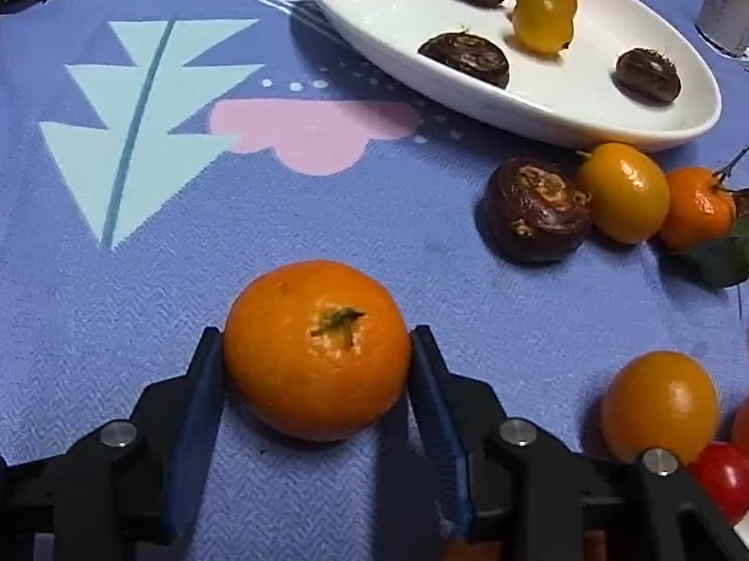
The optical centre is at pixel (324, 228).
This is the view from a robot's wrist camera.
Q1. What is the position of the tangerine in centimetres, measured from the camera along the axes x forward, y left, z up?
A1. (9.9, 0.1, -2.8)

